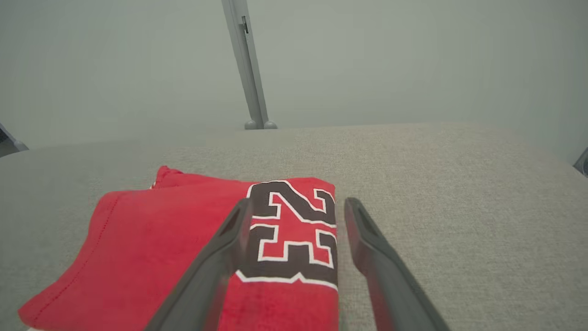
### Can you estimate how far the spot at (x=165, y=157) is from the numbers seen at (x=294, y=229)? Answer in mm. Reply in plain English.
~267 mm

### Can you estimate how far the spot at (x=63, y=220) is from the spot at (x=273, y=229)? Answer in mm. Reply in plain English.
~257 mm

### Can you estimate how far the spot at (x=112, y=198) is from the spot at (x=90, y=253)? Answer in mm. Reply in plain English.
~51 mm

